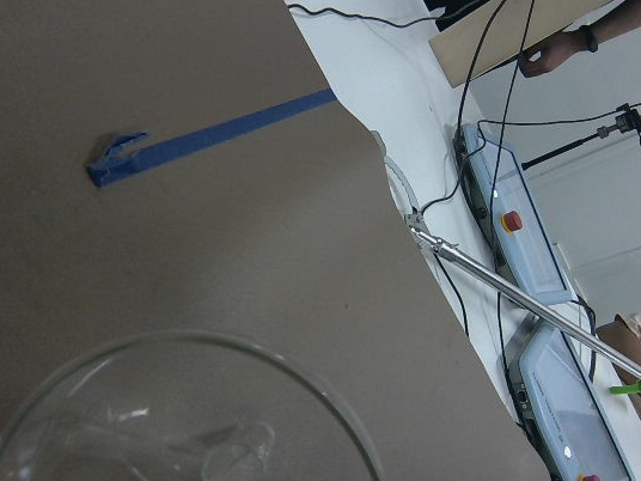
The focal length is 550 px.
The point at (11, 415) is at a depth of 0.177m.
Relative to the camera, the point at (5, 144) sits at a depth of 0.205m.
The nearer to the camera, of the point at (68, 66) and the point at (159, 4), is the point at (68, 66).
The extra depth of the point at (517, 378) over the point at (29, 327) is 0.498m.
Measured from the camera, the point at (251, 397) is 0.252m away.
